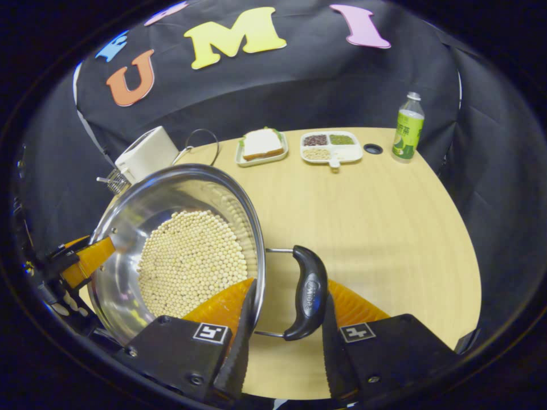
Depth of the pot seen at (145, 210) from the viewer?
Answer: Approx. 24.0 centimetres.
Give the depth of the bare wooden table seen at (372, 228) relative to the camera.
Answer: Approx. 28.4 centimetres.
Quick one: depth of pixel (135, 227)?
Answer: Approx. 23.6 centimetres.
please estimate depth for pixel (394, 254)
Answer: Approx. 24.0 centimetres.
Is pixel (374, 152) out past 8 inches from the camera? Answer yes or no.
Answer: Yes.
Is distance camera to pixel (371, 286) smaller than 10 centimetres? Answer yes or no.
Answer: No.
